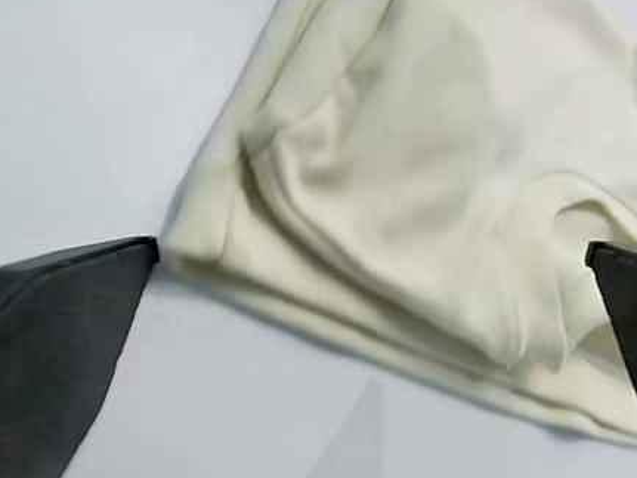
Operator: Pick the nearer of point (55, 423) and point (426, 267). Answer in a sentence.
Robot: That's point (55, 423).
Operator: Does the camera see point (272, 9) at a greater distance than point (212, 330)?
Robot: Yes.
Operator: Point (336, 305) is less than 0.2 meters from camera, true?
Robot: Yes.
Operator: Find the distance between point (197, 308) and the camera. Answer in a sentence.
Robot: I'd say 0.107 meters.
